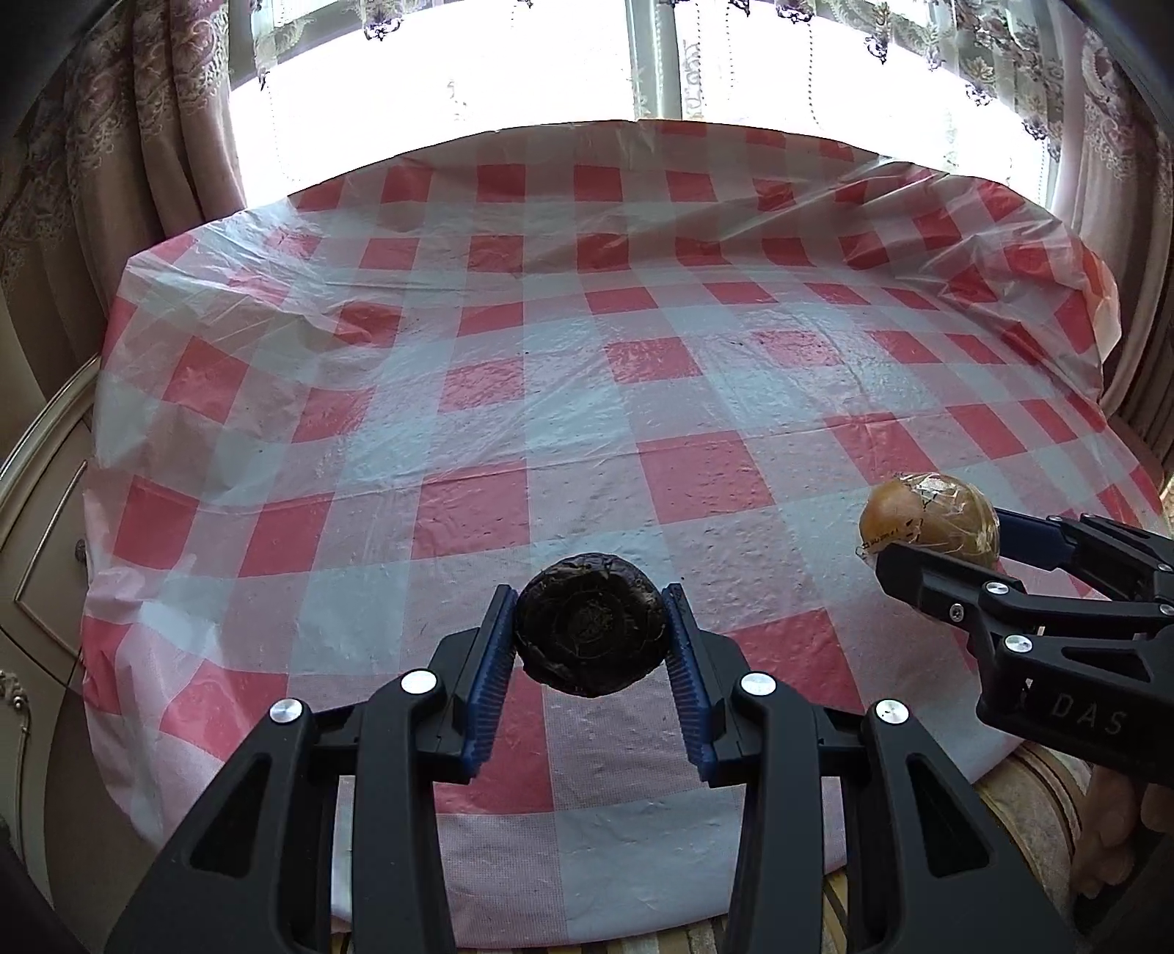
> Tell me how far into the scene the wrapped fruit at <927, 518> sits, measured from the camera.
11.8 centimeters
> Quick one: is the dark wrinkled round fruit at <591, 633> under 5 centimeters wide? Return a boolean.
true
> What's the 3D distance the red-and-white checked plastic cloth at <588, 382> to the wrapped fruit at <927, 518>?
21.2 centimeters
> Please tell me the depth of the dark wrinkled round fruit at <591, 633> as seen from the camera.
10.8 centimeters
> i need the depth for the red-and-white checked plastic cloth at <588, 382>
28.2 centimeters
